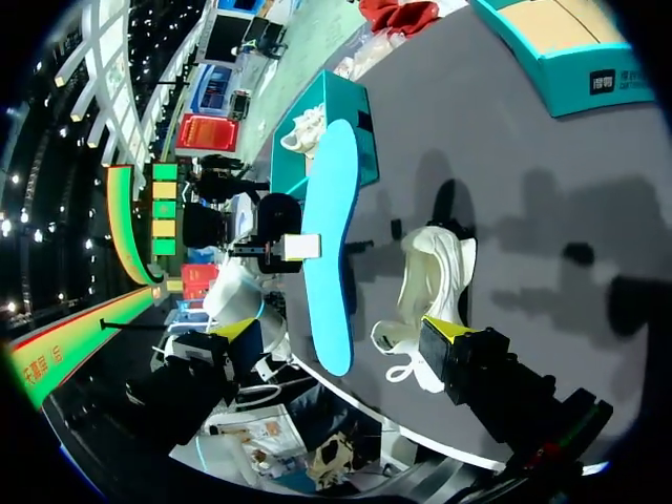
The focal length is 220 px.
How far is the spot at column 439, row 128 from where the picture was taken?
35.6 cm
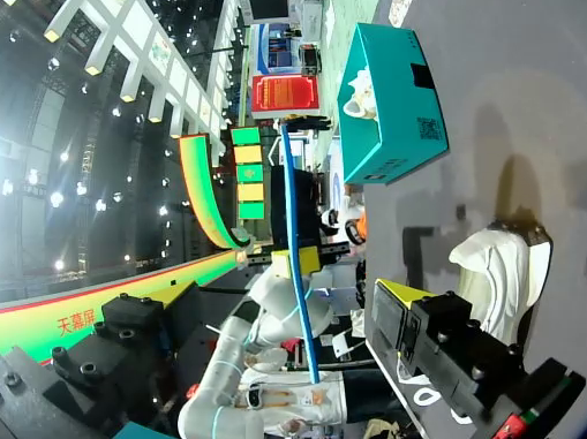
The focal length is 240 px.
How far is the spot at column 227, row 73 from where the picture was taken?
796.5 cm
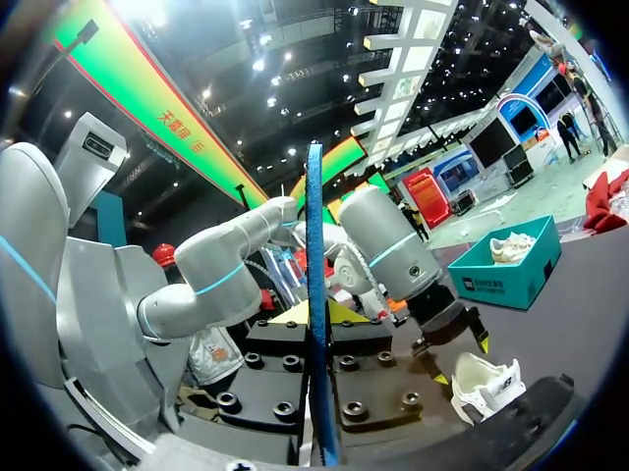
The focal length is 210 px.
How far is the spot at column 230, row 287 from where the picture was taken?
33.8 cm
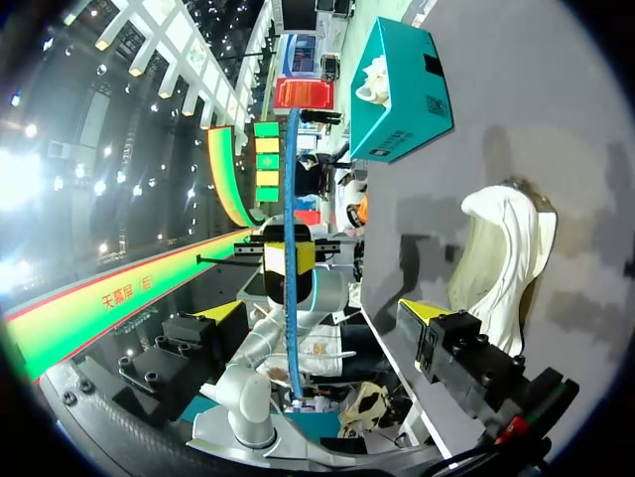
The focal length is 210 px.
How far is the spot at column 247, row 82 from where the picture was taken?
692.5 cm
